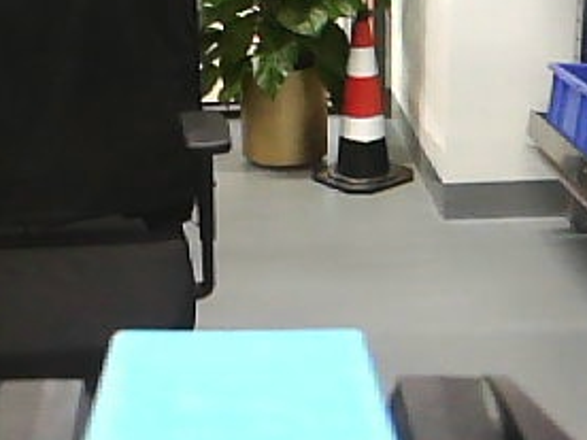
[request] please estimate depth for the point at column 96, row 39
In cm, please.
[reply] 176.8 cm
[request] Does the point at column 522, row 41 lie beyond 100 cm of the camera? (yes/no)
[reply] Yes
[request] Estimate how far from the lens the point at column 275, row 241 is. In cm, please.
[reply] 299.7 cm
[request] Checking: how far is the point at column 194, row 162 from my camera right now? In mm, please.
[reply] 1789 mm
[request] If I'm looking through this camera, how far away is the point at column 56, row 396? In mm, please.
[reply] 110 mm
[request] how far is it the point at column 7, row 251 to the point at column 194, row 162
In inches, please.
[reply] 15.6 in
